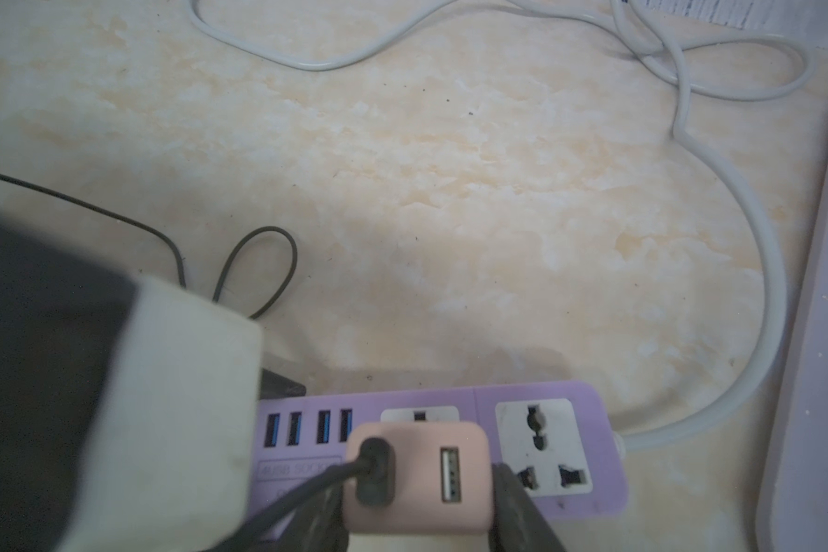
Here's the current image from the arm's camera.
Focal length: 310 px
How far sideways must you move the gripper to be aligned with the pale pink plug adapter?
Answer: 6 mm right.
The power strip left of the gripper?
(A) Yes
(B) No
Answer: B
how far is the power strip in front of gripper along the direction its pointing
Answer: 24 mm.
